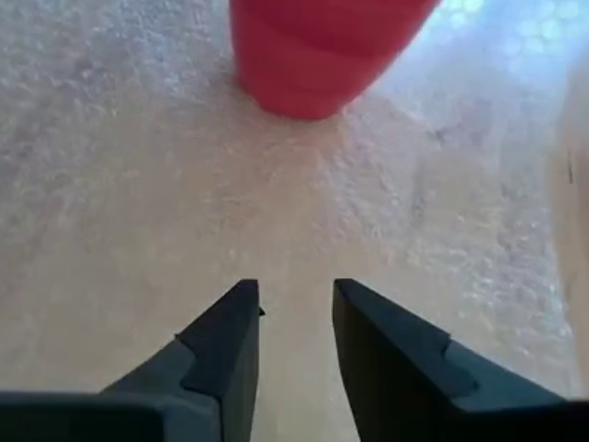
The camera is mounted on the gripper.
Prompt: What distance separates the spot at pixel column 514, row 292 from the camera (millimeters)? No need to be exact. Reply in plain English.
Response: Around 221 millimetres.

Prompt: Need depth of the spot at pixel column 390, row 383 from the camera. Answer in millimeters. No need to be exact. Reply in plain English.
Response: Roughly 72 millimetres from the viewpoint.

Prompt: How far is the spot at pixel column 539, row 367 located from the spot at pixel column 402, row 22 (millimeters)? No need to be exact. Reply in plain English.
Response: Around 146 millimetres.

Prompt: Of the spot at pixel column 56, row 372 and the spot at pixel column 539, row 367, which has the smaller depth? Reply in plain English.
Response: Pretty sure it's the spot at pixel column 56, row 372.

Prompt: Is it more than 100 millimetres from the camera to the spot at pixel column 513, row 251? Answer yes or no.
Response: yes

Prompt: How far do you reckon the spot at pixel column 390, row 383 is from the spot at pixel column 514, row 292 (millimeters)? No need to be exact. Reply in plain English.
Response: That's roughly 169 millimetres.

